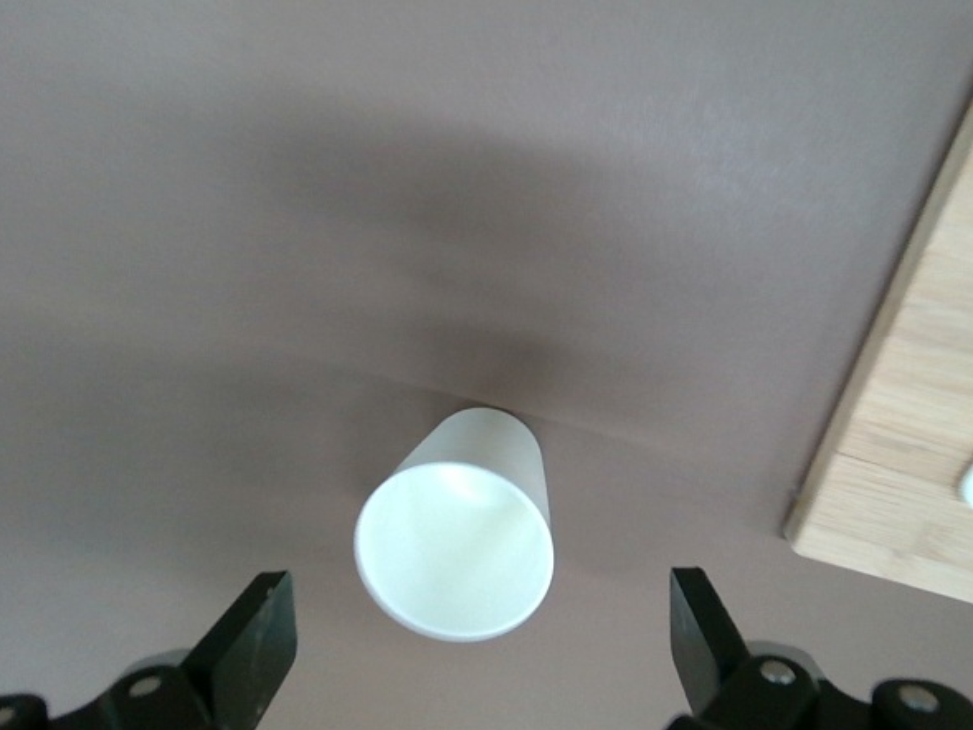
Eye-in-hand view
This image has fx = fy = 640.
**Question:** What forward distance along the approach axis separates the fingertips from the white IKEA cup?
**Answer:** Around 142 mm

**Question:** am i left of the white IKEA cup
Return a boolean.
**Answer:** False

